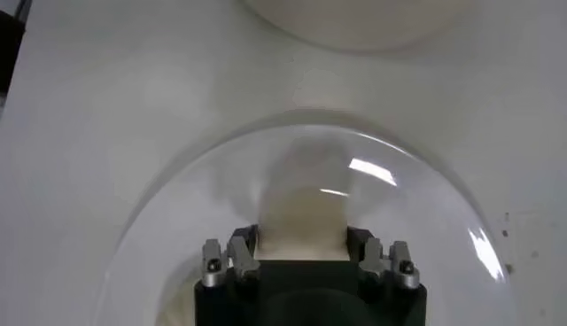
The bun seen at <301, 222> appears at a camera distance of 0.256 metres.
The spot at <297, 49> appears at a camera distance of 0.272 metres.
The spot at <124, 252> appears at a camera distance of 0.217 metres.
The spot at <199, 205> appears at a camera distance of 0.232 metres.
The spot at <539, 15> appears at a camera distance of 0.288 metres.
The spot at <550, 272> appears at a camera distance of 0.254 metres.
